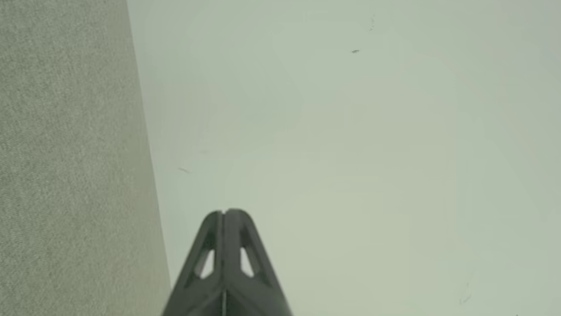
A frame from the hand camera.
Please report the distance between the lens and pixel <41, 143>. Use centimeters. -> 23.3
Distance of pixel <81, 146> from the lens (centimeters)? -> 28.3
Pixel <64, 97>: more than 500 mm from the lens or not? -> No
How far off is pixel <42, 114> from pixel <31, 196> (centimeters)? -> 5.2
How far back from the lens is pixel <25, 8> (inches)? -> 9.0
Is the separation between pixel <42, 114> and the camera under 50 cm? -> Yes
